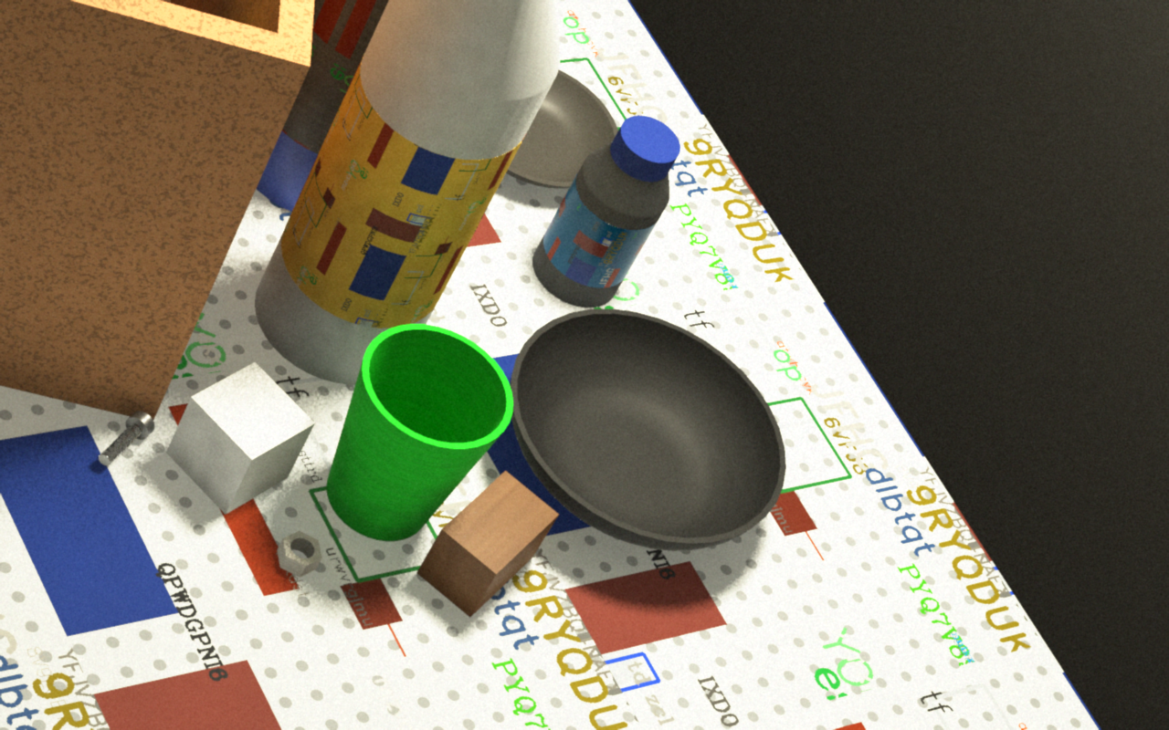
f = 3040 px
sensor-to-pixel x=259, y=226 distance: 5 ft
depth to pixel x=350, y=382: 4 ft
